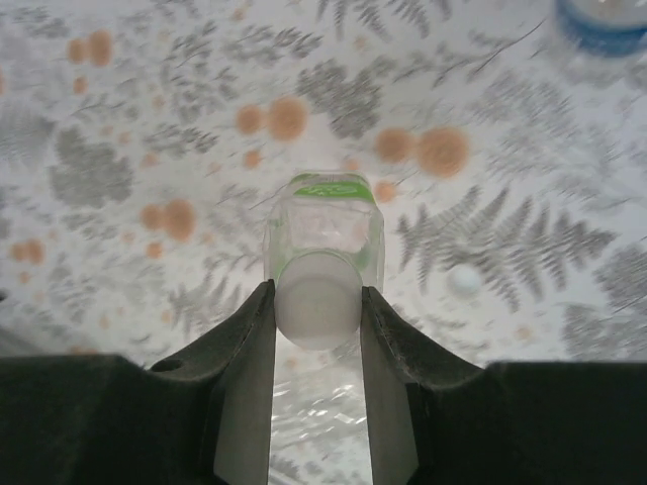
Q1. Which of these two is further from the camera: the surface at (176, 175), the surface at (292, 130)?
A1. the surface at (176, 175)

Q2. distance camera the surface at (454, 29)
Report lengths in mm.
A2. around 304 millimeters

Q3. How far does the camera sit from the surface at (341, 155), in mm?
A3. around 356 millimeters

